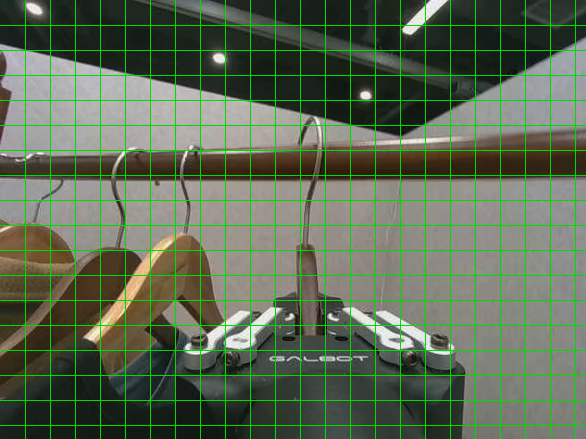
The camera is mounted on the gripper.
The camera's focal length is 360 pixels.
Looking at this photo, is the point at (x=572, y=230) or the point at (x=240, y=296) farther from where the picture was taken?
the point at (x=240, y=296)
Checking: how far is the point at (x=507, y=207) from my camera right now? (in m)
1.3 m
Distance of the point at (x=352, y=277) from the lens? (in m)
1.9 m
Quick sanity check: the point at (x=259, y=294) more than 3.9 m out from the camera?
no
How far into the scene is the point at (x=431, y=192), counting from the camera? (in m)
1.7 m
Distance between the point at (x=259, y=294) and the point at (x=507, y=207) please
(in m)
1.2 m
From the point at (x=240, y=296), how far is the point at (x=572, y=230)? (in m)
1.4 m
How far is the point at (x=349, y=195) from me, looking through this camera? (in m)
1.9 m
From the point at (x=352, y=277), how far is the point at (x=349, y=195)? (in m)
0.4 m
